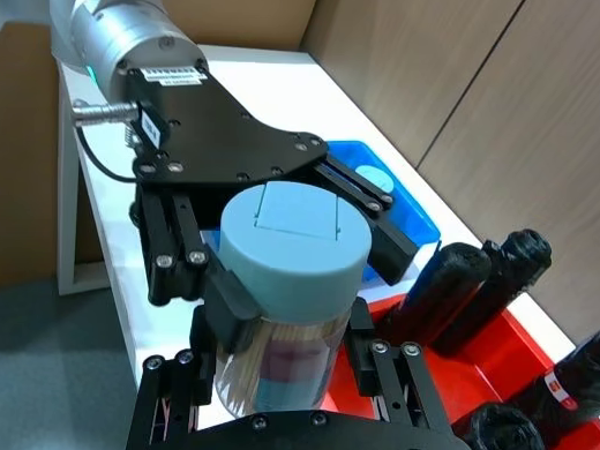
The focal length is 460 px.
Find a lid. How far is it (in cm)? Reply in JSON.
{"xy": [295, 244], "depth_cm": 12.5}
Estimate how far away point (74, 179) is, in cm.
86.6
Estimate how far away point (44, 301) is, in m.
1.049
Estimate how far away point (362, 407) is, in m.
0.405
